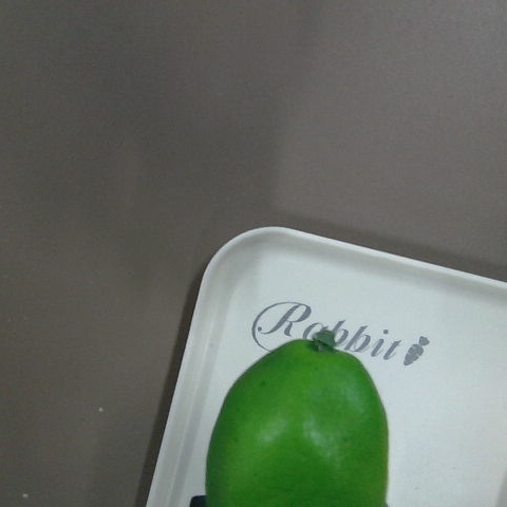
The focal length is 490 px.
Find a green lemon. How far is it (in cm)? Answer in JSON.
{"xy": [301, 421], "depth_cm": 13.2}
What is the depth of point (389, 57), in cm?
23.5
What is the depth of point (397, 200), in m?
0.243
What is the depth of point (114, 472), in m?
0.260
